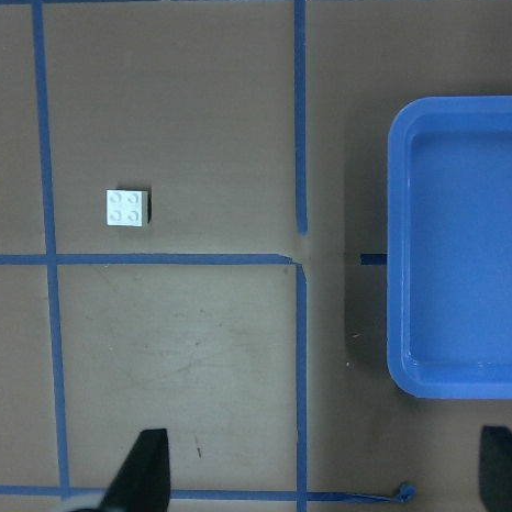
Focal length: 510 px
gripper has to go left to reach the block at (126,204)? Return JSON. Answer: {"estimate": true}
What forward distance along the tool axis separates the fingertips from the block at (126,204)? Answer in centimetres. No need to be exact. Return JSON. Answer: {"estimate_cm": 31}
